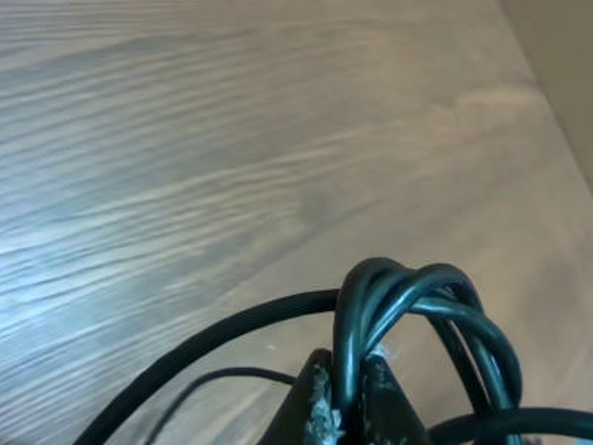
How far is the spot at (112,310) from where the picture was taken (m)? That's 0.327 m.
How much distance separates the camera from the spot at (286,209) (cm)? 41.6 cm.
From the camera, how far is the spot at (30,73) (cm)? It's roughly 34.1 cm from the lens.
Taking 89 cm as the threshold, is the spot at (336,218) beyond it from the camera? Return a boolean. False
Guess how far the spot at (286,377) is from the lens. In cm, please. Maybe 37.3 cm.
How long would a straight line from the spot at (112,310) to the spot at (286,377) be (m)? Approximately 0.134 m.
